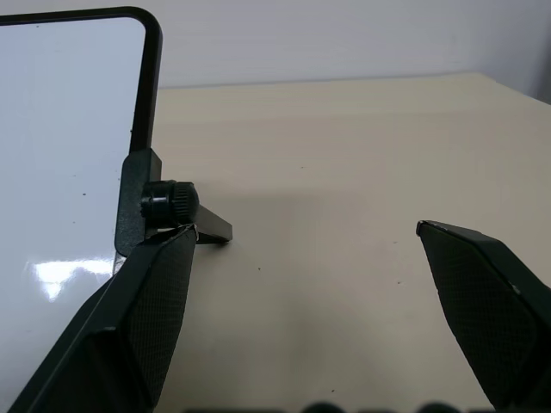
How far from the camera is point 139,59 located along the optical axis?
0.13 metres

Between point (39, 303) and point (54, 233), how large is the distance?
2.1cm

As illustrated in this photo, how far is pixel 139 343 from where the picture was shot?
64 millimetres

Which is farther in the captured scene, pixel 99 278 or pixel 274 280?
pixel 274 280

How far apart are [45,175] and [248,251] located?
12.0cm

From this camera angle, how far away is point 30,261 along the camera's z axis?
3.98 inches

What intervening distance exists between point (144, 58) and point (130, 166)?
4.8 cm

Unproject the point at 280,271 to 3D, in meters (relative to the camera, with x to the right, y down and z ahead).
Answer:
(0.005, 0.036, 0.191)

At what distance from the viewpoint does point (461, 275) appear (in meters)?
0.08

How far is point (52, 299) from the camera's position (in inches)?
3.80

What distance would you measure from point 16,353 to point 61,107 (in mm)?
81

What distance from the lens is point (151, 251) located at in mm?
78

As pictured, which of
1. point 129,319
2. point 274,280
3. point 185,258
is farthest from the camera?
point 274,280

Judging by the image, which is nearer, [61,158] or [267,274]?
[61,158]

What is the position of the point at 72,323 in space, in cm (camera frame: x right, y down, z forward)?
(-3.6, 2.1, 6.1)

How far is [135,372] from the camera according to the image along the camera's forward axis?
0.208 ft

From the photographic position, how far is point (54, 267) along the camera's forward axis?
3.95 inches

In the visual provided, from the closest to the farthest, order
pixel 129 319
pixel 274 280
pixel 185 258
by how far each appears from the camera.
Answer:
pixel 129 319 → pixel 185 258 → pixel 274 280

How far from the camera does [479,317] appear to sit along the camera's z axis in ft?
0.24

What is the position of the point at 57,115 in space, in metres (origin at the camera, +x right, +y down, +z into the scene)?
(-0.076, -0.032, 0.119)

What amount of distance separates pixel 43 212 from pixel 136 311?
2.60 inches

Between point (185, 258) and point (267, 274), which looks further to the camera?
point (267, 274)
